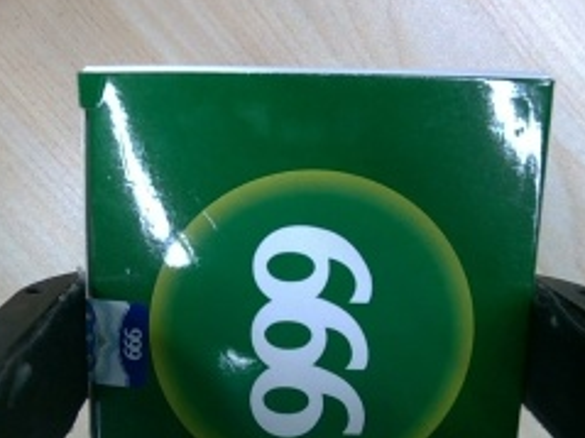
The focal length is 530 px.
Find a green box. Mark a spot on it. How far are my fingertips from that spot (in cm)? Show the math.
Where the fingertips would meet: at (293, 294), depth ≈ 11.2 cm
Green box: at (314, 199), depth ≈ 7.8 cm
Forward = object depth - fingertip depth = 7.8 - 11.2 = -3.4 cm
Right of the fingertips ≈ 0.0 cm
Down from the fingertips ≈ -1.6 cm
Total distance = sqrt(forward^2 + right^2 + down^2) = sqrt((-3.4)^2 + 0.0^2 + (-1.6)^2) = 3.8 cm
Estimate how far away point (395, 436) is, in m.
0.083
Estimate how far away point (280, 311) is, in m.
0.080
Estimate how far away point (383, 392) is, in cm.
8.2
